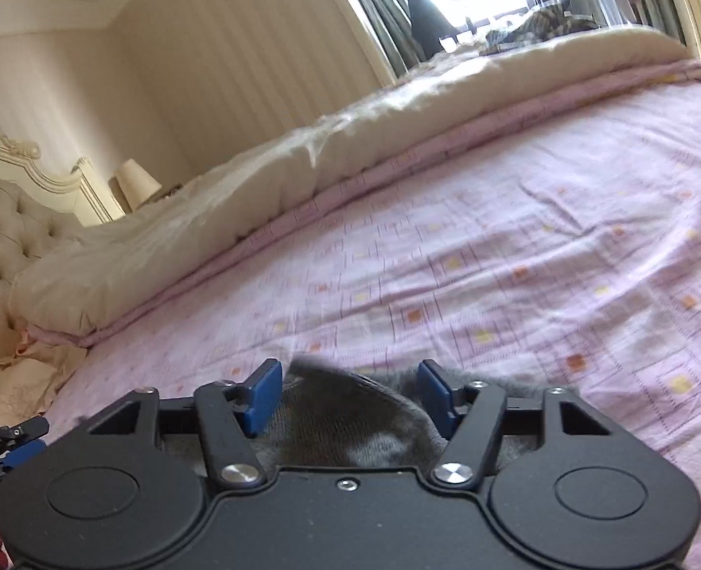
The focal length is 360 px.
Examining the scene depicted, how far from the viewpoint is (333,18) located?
147.4 centimetres

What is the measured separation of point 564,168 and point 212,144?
2252 millimetres

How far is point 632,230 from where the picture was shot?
0.188 m

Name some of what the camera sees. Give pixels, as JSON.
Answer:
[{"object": "sweater", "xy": [345, 417]}]

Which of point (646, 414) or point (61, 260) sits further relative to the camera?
point (61, 260)

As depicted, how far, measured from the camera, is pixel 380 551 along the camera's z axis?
40 mm

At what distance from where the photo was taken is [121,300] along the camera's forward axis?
59.3 centimetres

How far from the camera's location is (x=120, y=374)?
432 millimetres

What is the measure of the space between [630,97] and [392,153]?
0.384 meters

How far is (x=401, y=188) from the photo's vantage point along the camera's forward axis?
45.5 centimetres

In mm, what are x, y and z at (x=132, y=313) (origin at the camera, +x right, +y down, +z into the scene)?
(-415, 54, 601)

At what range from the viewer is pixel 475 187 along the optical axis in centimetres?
35.6

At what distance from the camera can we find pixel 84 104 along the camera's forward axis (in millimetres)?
1381

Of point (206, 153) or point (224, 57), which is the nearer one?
point (224, 57)

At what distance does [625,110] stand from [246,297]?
1.809 feet

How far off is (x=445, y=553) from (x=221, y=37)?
2.294 metres

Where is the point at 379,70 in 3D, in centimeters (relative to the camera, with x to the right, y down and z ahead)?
(14.9, -108.8, 161.0)

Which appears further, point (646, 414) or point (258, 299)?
point (258, 299)
